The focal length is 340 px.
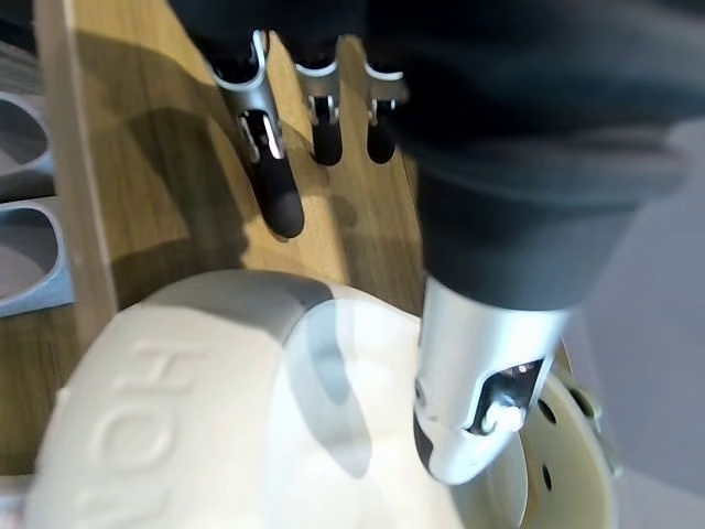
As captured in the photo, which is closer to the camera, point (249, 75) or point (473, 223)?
point (473, 223)

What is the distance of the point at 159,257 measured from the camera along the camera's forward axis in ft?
0.449

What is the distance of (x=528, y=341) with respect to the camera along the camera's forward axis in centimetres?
7.5

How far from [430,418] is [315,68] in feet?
0.425

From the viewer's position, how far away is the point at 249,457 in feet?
0.291

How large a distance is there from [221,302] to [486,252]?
8.0 cm

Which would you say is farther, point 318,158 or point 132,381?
point 318,158

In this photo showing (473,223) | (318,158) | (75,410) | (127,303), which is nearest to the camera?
(473,223)

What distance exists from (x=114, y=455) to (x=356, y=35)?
106 millimetres

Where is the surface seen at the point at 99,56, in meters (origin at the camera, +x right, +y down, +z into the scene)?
(-0.101, -0.088, 0.133)

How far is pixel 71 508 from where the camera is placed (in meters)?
0.078

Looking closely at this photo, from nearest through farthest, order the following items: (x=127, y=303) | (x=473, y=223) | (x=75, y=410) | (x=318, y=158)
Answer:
(x=473, y=223) < (x=75, y=410) < (x=127, y=303) < (x=318, y=158)

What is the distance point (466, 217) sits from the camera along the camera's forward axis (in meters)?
0.063

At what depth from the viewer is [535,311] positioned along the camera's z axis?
0.070m

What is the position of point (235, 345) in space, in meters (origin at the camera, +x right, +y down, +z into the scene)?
(-0.036, 0.018, 0.100)

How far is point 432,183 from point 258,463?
0.264 feet

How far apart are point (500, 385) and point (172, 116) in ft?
0.531

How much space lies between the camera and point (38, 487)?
8.4 cm

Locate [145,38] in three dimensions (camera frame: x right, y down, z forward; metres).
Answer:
(-0.090, -0.103, 0.144)

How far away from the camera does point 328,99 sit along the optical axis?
5.80 inches

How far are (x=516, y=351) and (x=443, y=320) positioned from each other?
0.017 metres

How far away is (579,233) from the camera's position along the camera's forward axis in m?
0.060

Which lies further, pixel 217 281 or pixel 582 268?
pixel 217 281
